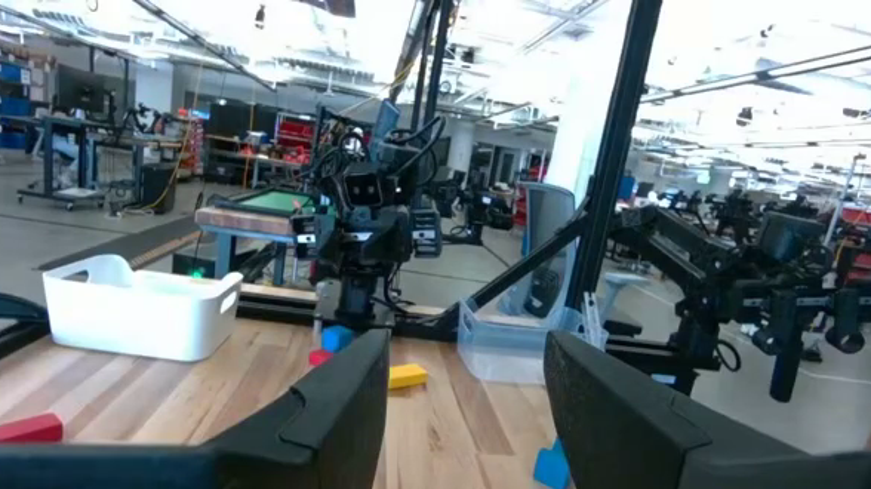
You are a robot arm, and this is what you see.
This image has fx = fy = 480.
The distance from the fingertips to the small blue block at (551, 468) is 37.8 cm.
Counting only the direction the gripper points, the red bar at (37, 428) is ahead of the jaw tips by 21.2 cm.
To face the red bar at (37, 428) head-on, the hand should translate 32.2 cm to the left and 19.0 cm down.
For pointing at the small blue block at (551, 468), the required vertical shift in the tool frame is down.
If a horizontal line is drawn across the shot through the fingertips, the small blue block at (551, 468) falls below it.
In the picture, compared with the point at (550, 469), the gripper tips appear higher.
